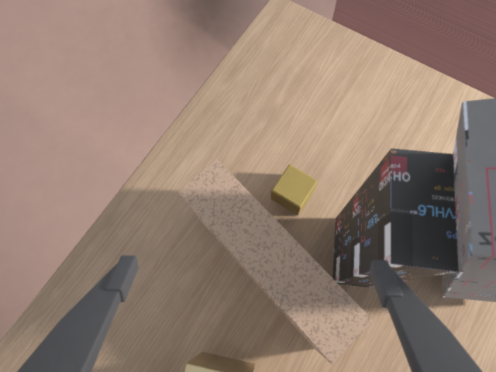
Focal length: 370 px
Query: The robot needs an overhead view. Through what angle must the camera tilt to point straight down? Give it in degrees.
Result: About 18°.
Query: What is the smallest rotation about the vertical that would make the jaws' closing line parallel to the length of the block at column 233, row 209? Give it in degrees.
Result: About 46°.
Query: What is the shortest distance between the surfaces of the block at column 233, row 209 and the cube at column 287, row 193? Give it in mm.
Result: About 24 mm.
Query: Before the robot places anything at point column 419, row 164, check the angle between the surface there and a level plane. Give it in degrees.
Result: About 0°.
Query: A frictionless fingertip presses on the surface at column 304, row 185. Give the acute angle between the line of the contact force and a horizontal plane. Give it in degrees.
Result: About 90°.
